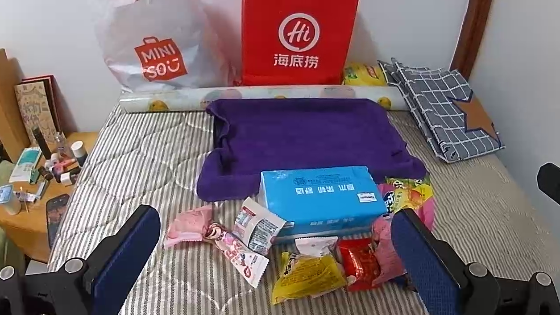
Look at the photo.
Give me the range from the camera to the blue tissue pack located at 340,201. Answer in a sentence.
I'd estimate 32.6cm.
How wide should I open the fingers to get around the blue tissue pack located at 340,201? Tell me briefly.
Around 8.9cm, I'd say.
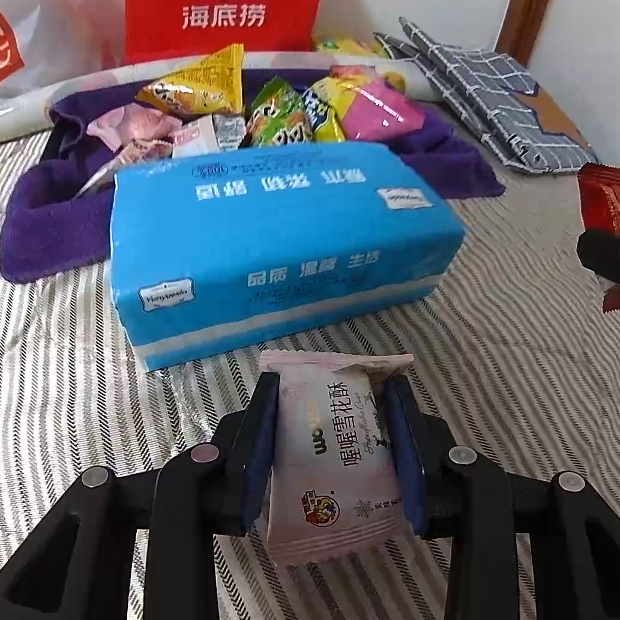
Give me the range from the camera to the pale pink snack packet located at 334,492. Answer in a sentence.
I'd estimate 9.0cm.
